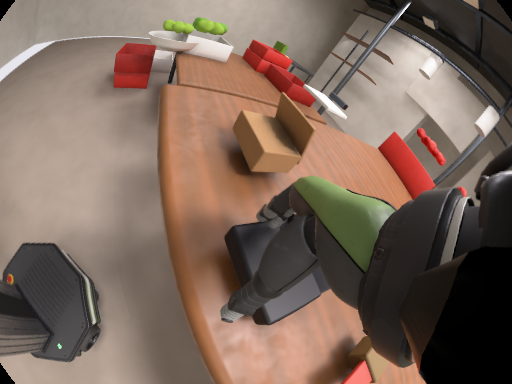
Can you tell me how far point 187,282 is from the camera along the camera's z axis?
19.2 centimetres

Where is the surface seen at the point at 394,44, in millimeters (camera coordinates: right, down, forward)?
(3425, -3647, 2605)

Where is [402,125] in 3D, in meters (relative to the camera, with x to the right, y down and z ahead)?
(3.237, -1.469, 3.016)

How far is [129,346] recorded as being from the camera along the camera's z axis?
1.690 ft

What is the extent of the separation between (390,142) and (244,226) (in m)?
1.540

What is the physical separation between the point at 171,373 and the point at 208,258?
3.030ft

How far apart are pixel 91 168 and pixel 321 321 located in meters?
1.458

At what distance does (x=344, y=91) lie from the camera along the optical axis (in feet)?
13.577

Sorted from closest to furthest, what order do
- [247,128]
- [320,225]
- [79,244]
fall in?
[320,225], [247,128], [79,244]

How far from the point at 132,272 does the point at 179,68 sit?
51.34 inches

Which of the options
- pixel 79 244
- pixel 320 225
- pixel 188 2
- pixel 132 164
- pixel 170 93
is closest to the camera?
pixel 320 225

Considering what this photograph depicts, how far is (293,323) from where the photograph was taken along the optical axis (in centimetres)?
21.2

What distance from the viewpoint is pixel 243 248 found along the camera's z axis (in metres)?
0.193

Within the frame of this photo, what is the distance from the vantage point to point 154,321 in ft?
2.177

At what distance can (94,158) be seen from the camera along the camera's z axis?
3.153 ft

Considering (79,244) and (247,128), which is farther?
(79,244)

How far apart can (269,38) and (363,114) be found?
3444mm

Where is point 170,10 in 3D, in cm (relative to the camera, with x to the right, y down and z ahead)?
(-203.8, -432.6, 254.6)

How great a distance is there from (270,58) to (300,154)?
1879 mm

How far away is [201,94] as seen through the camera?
1.494 ft

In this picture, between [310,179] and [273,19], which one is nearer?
[310,179]

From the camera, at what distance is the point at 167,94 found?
0.388 m
